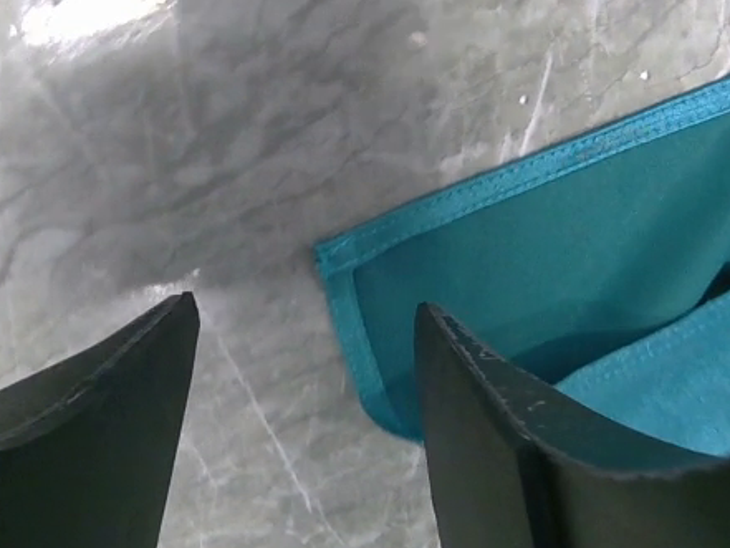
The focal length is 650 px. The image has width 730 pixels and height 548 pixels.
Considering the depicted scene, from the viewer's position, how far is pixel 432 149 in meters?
0.167

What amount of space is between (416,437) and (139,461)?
10.4 cm

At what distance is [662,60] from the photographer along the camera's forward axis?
16.9cm

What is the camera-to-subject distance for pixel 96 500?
8.9cm

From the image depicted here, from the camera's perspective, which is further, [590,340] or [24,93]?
[590,340]

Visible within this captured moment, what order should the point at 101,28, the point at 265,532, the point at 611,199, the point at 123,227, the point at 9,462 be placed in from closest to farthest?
1. the point at 9,462
2. the point at 101,28
3. the point at 123,227
4. the point at 611,199
5. the point at 265,532

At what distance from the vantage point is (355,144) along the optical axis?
0.162 metres

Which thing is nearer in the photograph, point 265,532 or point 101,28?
point 101,28

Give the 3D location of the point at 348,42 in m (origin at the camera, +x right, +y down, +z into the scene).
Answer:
(-0.004, -0.055, 0.151)

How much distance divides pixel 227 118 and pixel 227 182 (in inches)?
0.64

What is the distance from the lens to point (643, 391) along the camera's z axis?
18.4 cm

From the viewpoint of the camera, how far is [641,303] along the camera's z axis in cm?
18.6

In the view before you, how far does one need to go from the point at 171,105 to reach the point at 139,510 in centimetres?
8.9

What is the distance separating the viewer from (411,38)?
153mm

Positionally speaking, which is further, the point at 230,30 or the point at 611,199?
the point at 611,199

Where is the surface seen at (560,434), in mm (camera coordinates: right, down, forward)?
(23, 19, 78)

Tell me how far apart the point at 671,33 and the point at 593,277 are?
0.068 metres

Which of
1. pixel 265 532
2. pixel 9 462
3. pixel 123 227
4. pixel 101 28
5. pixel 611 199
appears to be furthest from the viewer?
pixel 265 532

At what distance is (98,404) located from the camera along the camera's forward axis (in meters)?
0.088

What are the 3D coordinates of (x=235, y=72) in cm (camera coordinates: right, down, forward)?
(-3.0, -4.7, 14.8)

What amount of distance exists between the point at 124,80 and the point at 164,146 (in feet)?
0.058

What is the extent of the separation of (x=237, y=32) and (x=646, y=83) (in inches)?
4.20

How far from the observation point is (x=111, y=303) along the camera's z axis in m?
0.166
